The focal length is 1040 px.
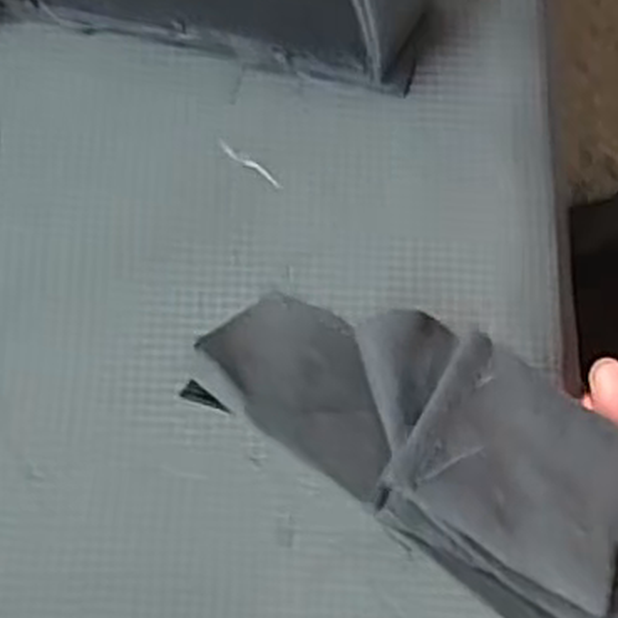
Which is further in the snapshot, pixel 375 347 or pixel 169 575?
pixel 169 575

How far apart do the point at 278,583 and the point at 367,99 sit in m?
0.145

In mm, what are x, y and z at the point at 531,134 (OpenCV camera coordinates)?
(69, -54, 315)

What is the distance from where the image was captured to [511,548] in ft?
0.676

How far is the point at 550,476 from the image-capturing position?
0.702 ft

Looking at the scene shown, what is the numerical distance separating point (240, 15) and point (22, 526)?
16.1 centimetres

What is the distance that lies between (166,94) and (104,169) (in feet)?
0.098

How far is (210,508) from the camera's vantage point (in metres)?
0.293

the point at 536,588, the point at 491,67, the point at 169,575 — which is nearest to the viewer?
the point at 536,588

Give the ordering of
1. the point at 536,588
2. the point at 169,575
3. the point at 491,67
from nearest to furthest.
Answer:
the point at 536,588, the point at 169,575, the point at 491,67

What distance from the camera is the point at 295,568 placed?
287mm

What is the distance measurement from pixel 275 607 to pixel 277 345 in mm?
92

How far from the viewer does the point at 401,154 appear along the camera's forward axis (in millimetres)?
316

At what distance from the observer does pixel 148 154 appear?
12.76 inches

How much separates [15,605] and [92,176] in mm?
125

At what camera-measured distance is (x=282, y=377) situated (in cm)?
22.4

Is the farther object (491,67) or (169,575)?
(491,67)

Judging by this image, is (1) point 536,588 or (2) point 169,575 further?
(2) point 169,575

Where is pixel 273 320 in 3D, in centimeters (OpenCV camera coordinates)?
(-0.7, 0.3, 23.7)

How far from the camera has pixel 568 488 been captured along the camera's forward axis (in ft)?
0.701

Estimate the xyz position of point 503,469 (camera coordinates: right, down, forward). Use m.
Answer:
(0.040, 0.033, 0.211)

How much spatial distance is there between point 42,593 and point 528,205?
17.6cm

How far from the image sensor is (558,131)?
1196mm
